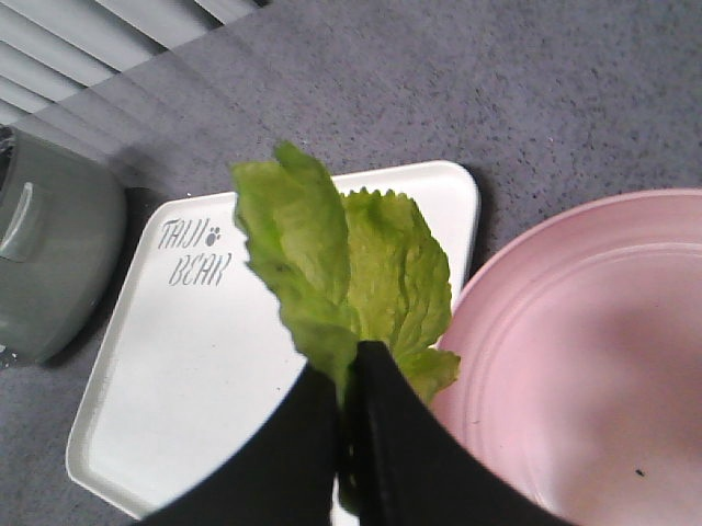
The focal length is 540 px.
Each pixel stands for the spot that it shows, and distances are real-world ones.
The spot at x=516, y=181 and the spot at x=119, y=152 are twenty-three inches apart.
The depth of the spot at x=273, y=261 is four inches.
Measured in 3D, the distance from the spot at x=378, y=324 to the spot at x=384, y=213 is one inch.
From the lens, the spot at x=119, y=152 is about twenty-nine inches away.
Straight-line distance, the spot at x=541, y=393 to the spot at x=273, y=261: seven inches.
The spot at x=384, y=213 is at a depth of six inches.
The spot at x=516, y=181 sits twelve inches from the camera.
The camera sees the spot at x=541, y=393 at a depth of ten inches.
